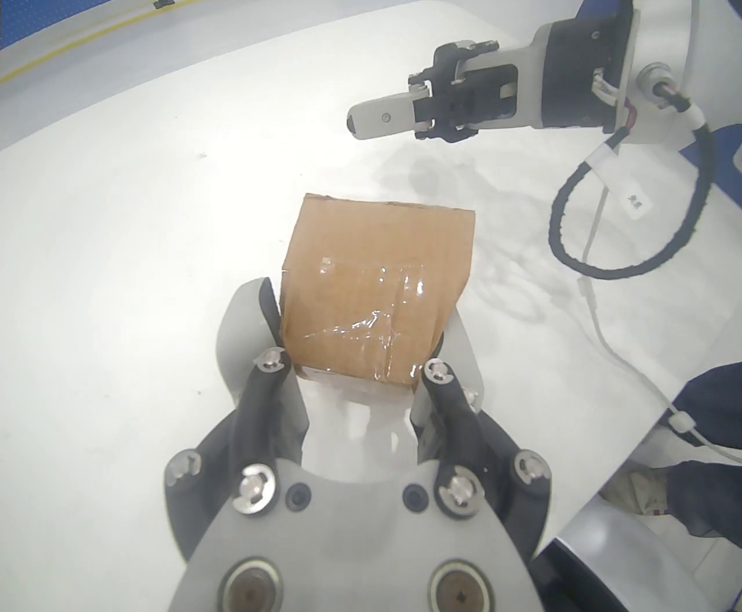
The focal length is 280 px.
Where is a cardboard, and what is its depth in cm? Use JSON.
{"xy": [374, 277], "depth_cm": 11.6}
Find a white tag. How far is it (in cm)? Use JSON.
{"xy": [604, 162], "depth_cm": 12.0}
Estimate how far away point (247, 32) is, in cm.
161.9
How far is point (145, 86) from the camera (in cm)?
32.5
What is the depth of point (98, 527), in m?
0.153
